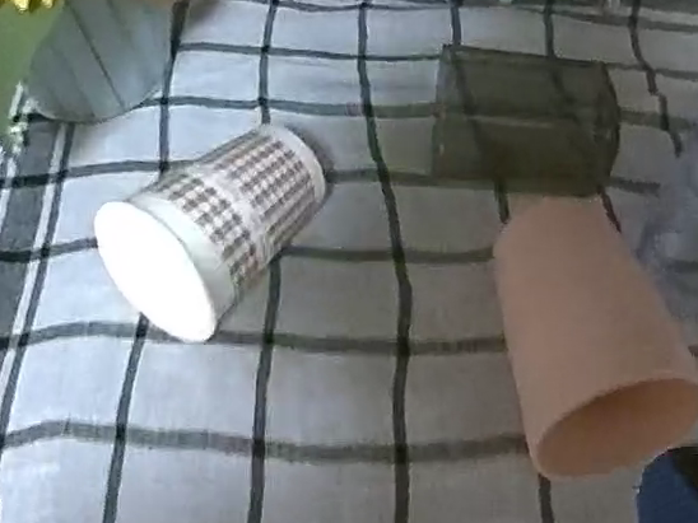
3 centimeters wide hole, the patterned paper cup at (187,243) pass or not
no
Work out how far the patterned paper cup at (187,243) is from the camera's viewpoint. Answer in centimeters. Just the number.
31.8
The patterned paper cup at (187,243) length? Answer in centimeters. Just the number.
10.9
